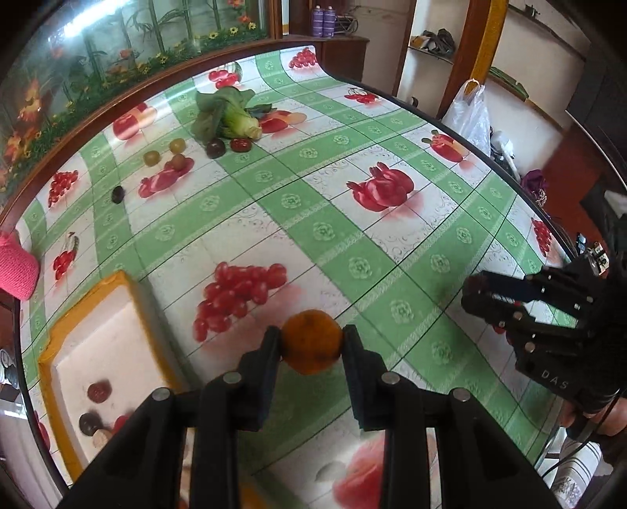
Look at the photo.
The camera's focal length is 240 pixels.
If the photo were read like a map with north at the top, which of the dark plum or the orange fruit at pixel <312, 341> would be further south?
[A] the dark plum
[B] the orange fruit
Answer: B
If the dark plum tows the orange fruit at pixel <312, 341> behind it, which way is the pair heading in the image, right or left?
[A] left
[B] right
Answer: A
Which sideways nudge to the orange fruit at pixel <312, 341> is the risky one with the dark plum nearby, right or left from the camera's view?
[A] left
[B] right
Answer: A
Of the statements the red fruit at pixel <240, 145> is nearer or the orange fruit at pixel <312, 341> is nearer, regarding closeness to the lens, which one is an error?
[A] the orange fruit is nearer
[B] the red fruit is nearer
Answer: B
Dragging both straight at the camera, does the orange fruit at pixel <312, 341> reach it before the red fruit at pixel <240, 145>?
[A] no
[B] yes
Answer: B
